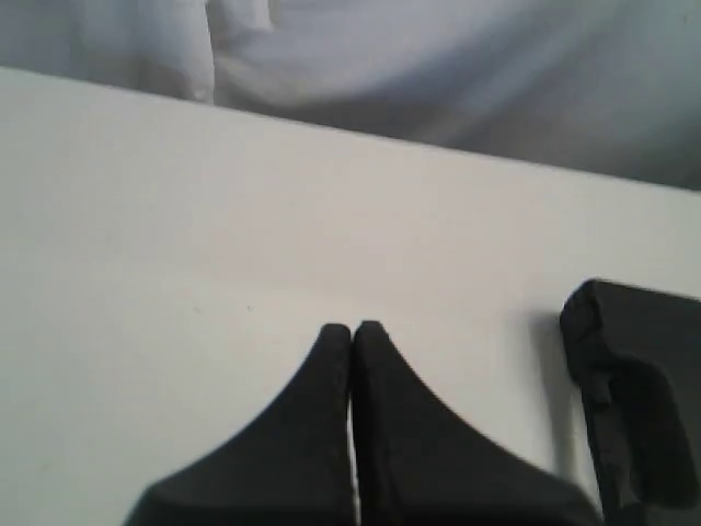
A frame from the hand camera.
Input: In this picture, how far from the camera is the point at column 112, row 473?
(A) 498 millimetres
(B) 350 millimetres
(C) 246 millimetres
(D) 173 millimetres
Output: B
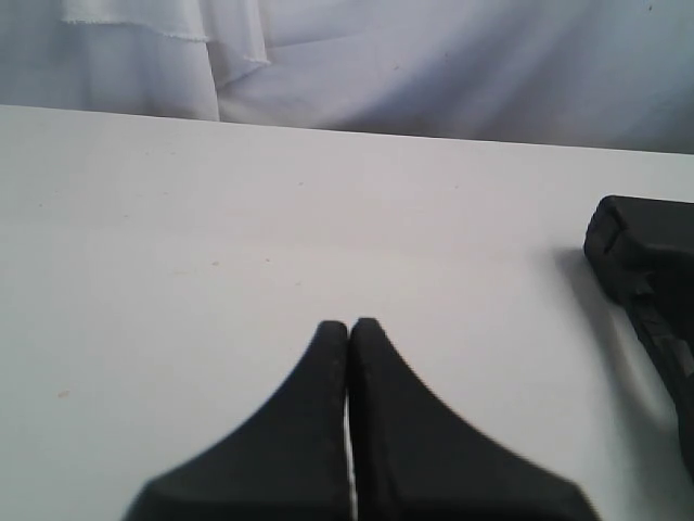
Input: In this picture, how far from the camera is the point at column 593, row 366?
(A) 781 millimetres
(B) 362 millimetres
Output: B
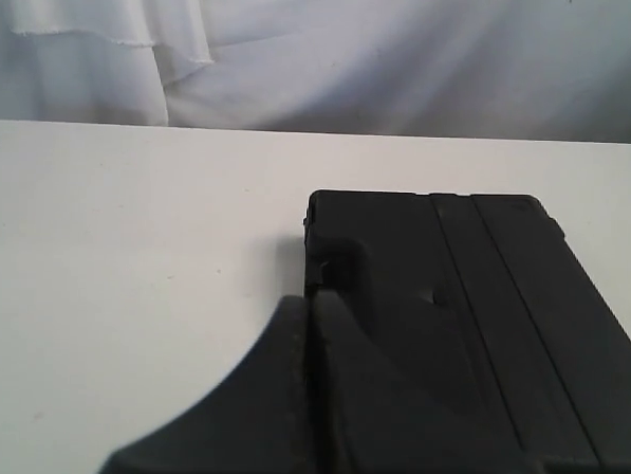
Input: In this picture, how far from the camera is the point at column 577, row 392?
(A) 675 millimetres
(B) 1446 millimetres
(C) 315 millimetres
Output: C
